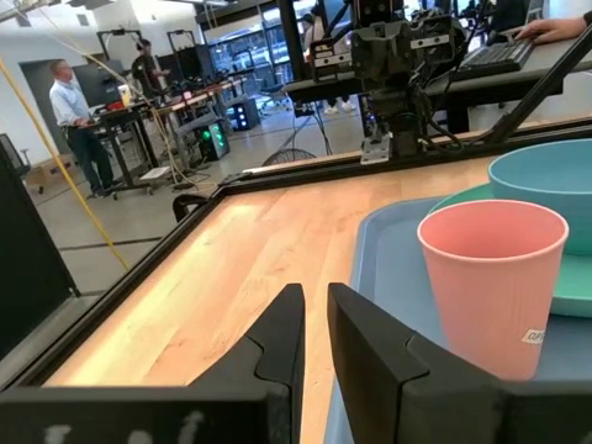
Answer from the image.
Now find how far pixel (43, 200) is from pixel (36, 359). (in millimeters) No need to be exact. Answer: 5532 mm
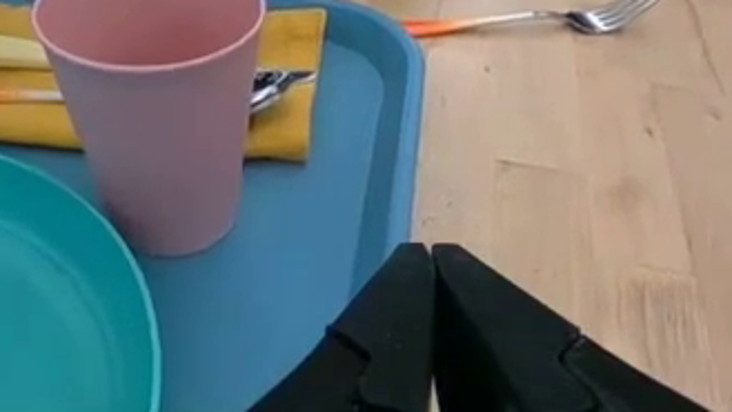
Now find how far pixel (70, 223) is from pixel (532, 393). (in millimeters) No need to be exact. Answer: 260 mm
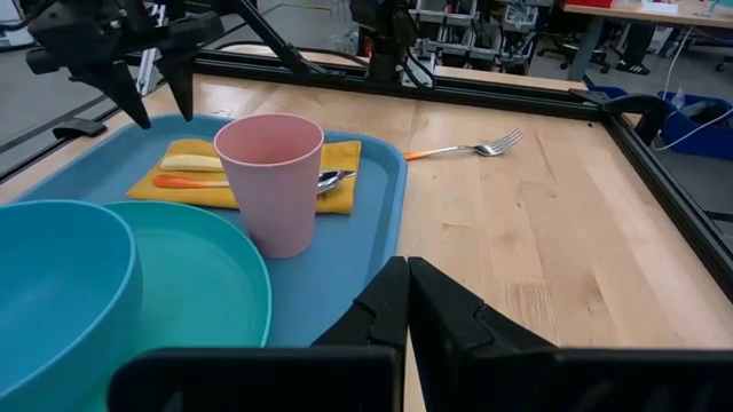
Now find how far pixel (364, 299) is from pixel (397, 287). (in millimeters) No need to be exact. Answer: 9 mm
